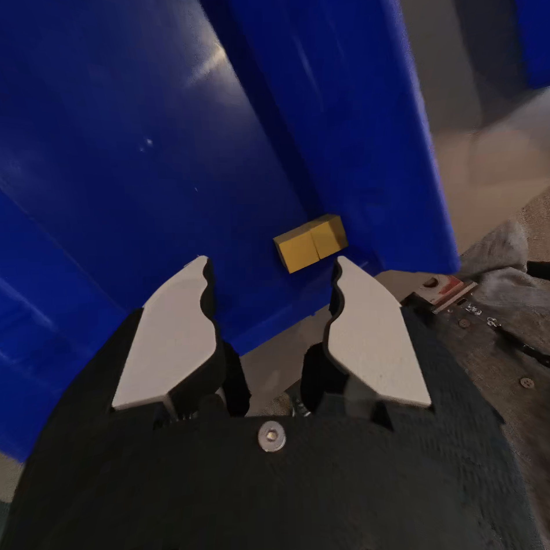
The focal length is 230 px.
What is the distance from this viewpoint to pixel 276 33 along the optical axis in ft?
0.40

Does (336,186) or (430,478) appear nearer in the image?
(430,478)

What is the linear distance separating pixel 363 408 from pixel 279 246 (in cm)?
12.2

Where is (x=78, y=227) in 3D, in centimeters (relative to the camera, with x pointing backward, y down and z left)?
(-16.4, -3.3, 13.9)

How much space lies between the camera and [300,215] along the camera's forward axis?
0.19m

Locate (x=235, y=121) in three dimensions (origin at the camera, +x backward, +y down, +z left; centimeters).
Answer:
(-16.1, -10.6, 2.7)

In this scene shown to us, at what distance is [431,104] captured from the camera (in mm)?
182

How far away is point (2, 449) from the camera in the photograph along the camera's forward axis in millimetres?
98

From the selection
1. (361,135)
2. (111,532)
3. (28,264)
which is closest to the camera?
(111,532)

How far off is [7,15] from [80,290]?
6.16 inches

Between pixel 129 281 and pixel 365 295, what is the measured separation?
175 millimetres

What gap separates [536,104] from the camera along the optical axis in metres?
0.20

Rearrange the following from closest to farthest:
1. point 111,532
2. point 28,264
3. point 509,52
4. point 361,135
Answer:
1. point 111,532
2. point 361,135
3. point 28,264
4. point 509,52

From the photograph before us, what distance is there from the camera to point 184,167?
16.5 cm

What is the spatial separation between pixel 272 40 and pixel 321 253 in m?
0.13

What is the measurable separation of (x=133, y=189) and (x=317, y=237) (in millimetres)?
135

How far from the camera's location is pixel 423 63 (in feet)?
0.56

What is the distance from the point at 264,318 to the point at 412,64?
14.4 centimetres

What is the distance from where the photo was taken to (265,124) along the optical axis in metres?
0.17

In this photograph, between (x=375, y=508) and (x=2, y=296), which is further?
(x=2, y=296)

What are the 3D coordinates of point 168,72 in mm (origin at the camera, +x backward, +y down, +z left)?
(-146, -127, 67)

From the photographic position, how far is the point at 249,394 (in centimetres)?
24.3

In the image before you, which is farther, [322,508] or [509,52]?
[509,52]
